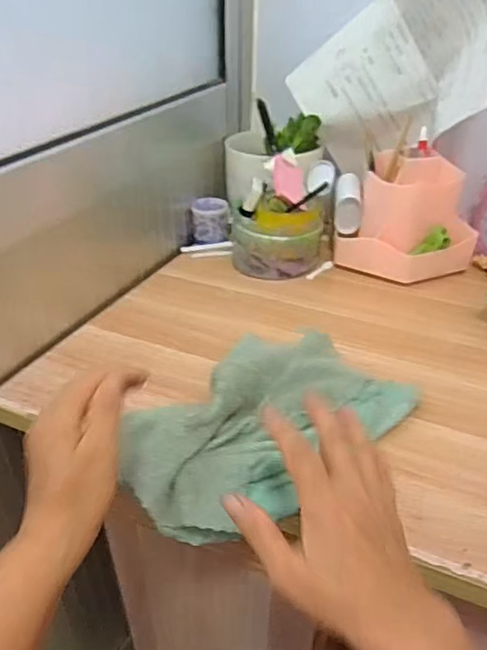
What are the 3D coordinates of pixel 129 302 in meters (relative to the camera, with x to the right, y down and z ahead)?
(-0.139, -0.012, 0.718)

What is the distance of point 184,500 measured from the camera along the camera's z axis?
41.5cm

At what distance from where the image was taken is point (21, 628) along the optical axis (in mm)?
289

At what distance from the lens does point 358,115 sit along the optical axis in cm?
85.6

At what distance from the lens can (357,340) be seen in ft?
2.128

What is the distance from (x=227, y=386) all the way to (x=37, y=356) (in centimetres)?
24.0

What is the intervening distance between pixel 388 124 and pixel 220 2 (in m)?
0.264

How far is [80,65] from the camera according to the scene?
2.253 ft

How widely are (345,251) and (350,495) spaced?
0.510 m

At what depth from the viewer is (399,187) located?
0.755 m

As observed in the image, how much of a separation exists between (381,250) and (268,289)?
0.488ft

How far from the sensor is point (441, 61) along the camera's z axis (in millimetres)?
814

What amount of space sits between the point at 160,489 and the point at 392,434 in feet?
0.697

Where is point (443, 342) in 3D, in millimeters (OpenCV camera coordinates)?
(225, 34, 651)

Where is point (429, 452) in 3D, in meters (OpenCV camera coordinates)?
(0.162, 0.117, 0.477)

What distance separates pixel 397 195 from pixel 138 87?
13.32 inches

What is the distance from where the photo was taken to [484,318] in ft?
2.243

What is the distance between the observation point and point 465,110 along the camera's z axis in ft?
2.385
